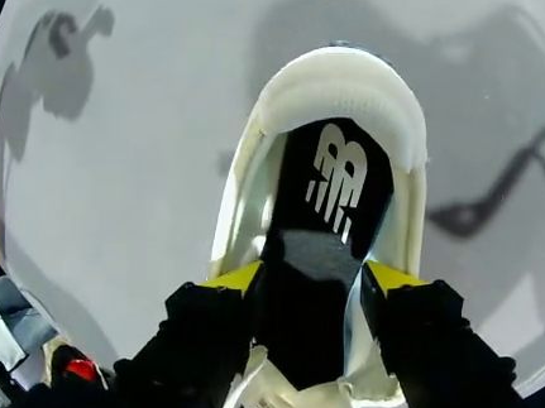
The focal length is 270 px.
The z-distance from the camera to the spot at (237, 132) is 18.3 cm.
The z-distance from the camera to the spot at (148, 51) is 18.3 cm.
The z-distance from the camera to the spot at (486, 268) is 16.8 cm.
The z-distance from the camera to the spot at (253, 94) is 17.5 cm.
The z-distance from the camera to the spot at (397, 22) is 14.1 cm.
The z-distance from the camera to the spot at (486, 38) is 12.5 cm.
